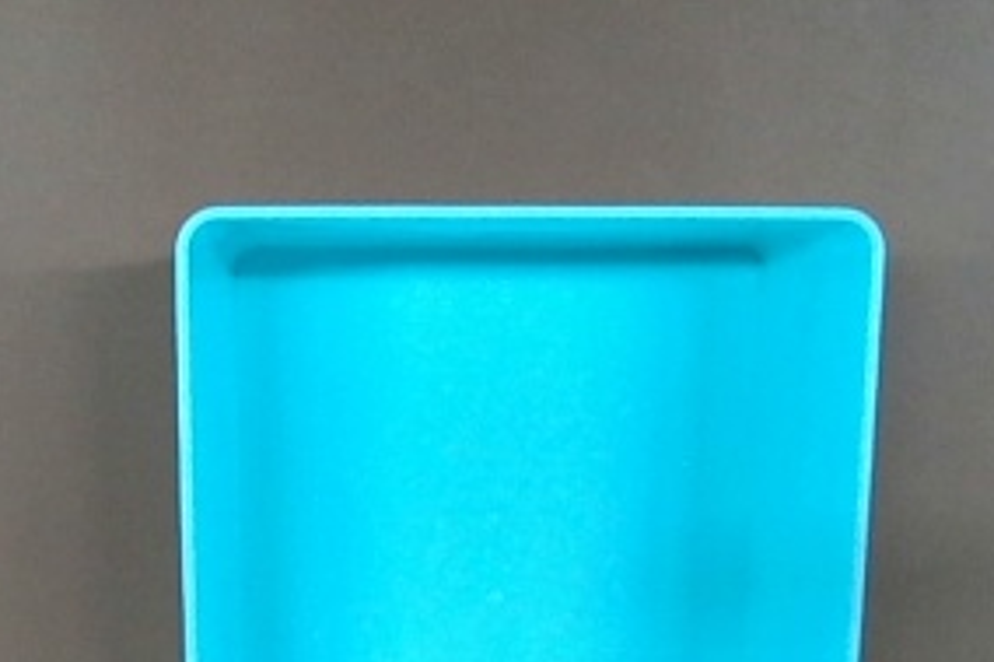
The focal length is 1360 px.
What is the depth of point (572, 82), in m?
0.545
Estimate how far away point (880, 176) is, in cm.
55.1
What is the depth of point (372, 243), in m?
0.541
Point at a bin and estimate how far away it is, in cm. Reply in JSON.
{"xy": [523, 642], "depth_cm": 57.9}
